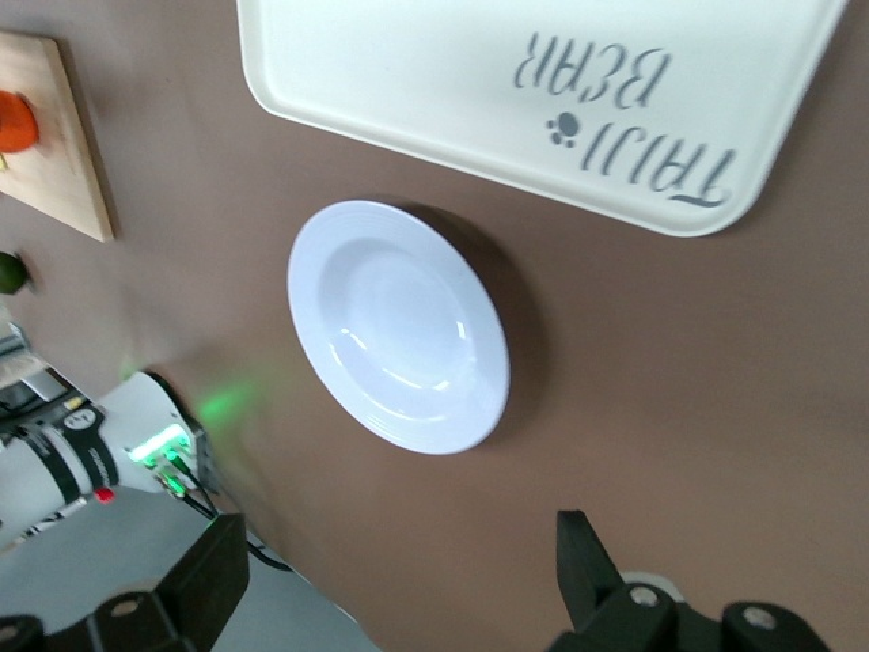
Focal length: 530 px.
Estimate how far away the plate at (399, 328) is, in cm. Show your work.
Real span ≈ 21.7 cm
Opposite edges: (315, 216), (483, 440)
Span in the image = √((483 − 315)² + (440 − 216)²) = 280 px
Distance from the camera = focal length × real span ÷ span in the image = 530 × 21.7 ÷ 280 = 41.1 cm
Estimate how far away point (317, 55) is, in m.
0.383
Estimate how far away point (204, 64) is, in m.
0.461
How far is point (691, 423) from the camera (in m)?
0.338
